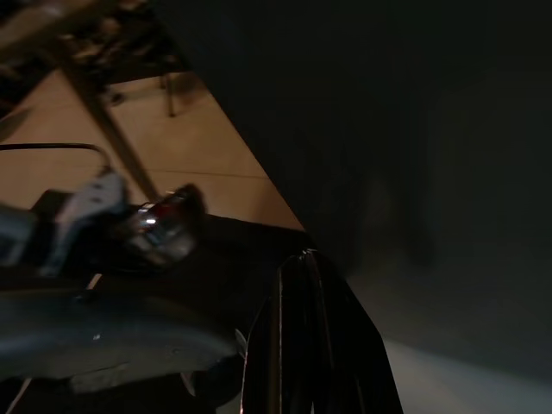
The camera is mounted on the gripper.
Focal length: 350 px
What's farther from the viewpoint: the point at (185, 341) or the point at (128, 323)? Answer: the point at (185, 341)
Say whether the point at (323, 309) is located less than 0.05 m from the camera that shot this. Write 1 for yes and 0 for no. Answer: 0
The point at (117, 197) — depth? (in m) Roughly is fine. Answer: 0.34 m
